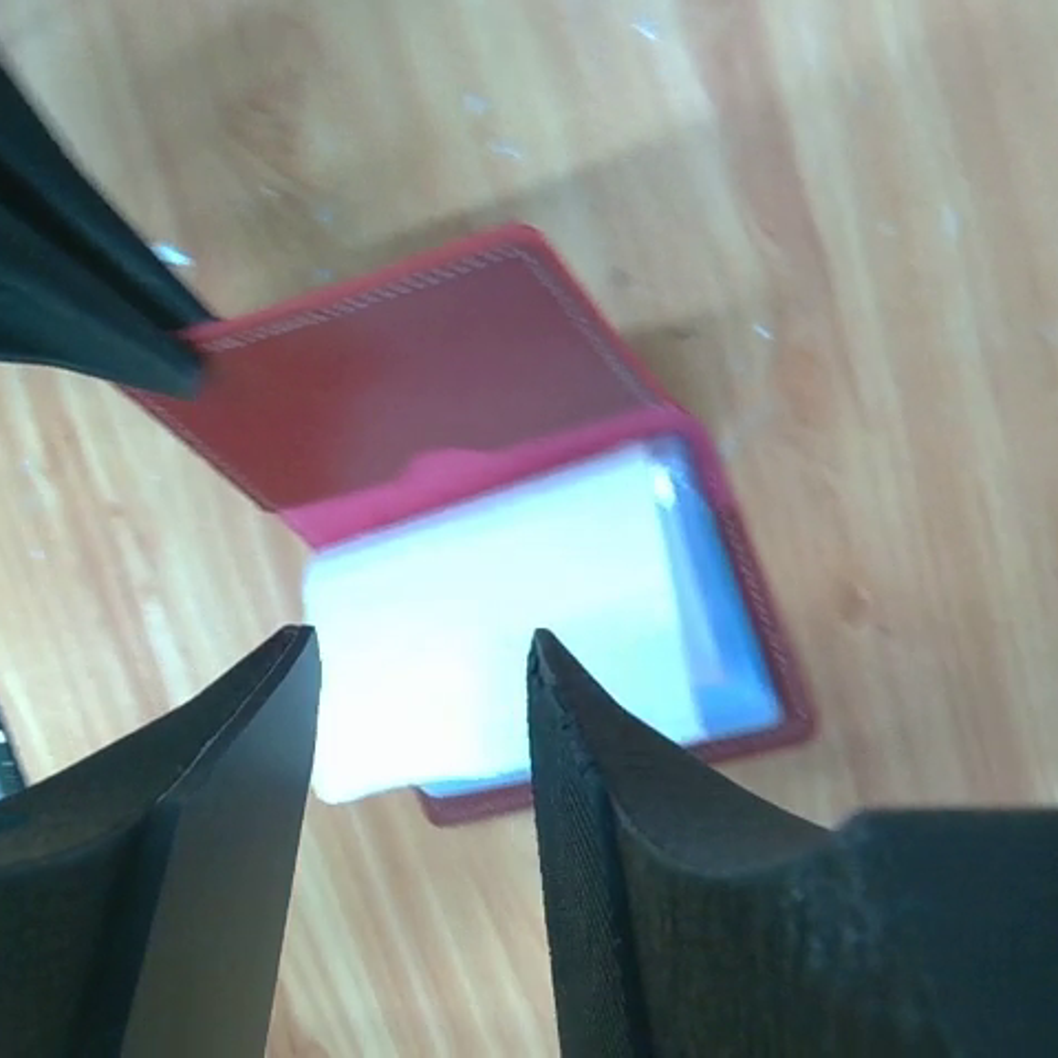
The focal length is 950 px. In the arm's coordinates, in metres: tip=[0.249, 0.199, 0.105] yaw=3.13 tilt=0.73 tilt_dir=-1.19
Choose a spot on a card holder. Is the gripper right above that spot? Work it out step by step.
Card holder: pixel (408, 375)
Going straight down, the gripper lands at: (509, 568)
Offset right in the image: about -0.016 m
Offset up in the image: about 0.041 m
Image right, in the arm's axes = (cos(yaw), sin(yaw)) = (cos(3.13), sin(3.13)) = (-1.000, 0.012)
Image up, in the arm's axes = (-sin(yaw), cos(yaw)) = (-0.012, -1.000)
Move = offset right * image right + offset up * image up = -0.016 * (-1.000, 0.012) + 0.041 * (-0.012, -1.000) = (0.016, -0.041) m
Target = tip + move = (0.249, 0.199) + (0.016, -0.041) = (0.265, 0.158) m
Distance to move = sqrt(0.016^2 + (-0.041)^2) = 0.044 m
Lined up (within 0.02 m)? 0.044 >= 0.02, so no
